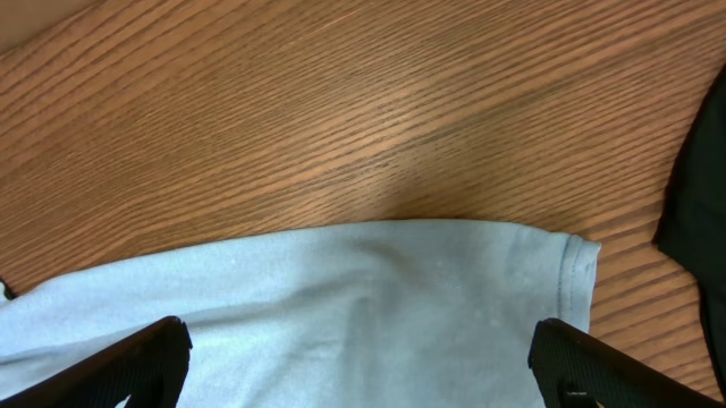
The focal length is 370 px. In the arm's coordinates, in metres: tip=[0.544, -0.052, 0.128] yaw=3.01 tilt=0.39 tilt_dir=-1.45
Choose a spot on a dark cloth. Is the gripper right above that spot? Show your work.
Dark cloth: pixel (692, 228)
Where the gripper would land: (382, 248)
Offset right in the image ≈ 0.164 m
Offset up in the image ≈ 0.017 m
Image right, in the arm's axes = (cos(yaw), sin(yaw)) = (cos(3.01), sin(3.01)) = (-0.991, 0.131)
Image up, in the arm's axes = (-sin(yaw), cos(yaw)) = (-0.131, -0.991)
Move = offset right × image right + offset up × image up = 0.164 × (-0.991, 0.131) + 0.017 × (-0.131, -0.991) = (-0.165, 0.005) m
New position = tip + move = (0.544, -0.052) + (-0.165, 0.005) = (0.379, -0.047) m
Length of the move = √((-0.165)² + 0.005²) = 0.165 m
Lined up (within 0.02 m)? 0.165 ≥ 0.02, so no
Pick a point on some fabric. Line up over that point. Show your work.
Fabric: pixel (369, 313)
Where the gripper would land: (382, 248)
Offset right in the image ≈ -0.008 m
Offset up in the image ≈ -0.039 m
Image right, in the arm's axes = (cos(yaw), sin(yaw)) = (cos(3.01), sin(3.01)) = (-0.991, 0.131)
Image up, in the arm's axes = (-sin(yaw), cos(yaw)) = (-0.131, -0.991)
Move = offset right × image right + offset up × image up = -0.008 × (-0.991, 0.131) + (-0.039) × (-0.131, -0.991) = (0.013, 0.038) m
New position = tip + move = (0.544, -0.052) + (0.013, 0.038) = (0.557, -0.014) m
Length of the move = √(0.013² + 0.038²) = 0.040 m
Lined up before the move (within 0.02 m)? 0.040 ≥ 0.02, so no
